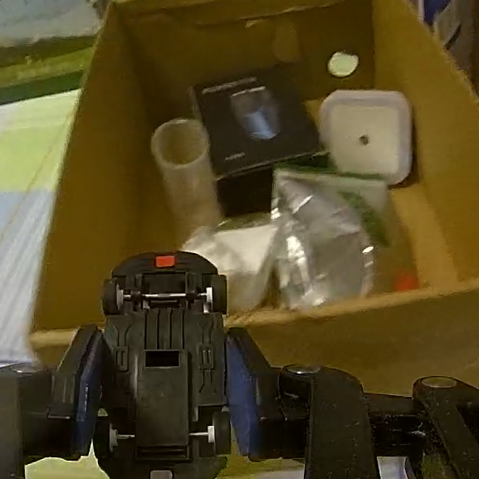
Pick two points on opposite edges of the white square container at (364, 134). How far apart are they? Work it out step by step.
Real size: about 6.6 cm
Edge pixels: (320, 137), (413, 137)
Apparent size = 413 - 320 = 93 px
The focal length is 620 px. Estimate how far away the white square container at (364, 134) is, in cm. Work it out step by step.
Depth = focal length * real size / apparent size = 620 * 6.6 / 93 = 44.0 cm
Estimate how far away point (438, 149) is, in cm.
35.8
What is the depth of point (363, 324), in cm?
21.3
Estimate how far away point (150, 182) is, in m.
0.49
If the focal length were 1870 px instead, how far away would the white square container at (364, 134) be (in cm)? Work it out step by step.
Depth = focal length * real size / apparent size = 1870 * 6.6 / 93 = 132.7 cm
